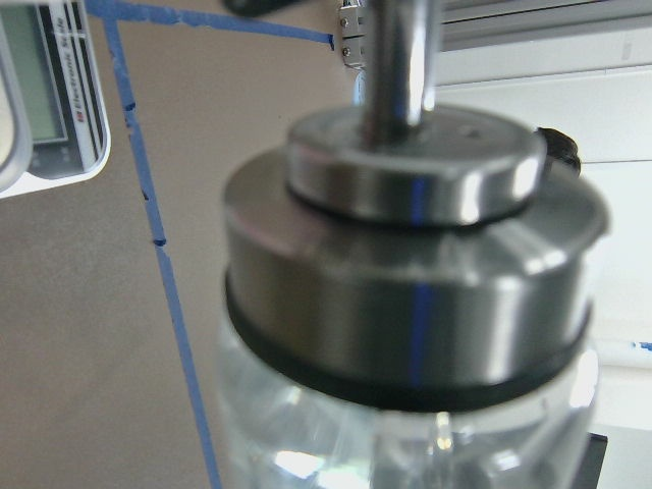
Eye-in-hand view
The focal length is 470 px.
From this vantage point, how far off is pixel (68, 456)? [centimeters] 22.1 cm.
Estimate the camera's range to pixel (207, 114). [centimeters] 32.3 cm.
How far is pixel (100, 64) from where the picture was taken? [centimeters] 23.9 cm.
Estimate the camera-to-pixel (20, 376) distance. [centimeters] 19.9 cm.
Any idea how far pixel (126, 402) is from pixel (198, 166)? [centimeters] 15.1 cm.
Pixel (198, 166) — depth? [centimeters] 31.4 cm.
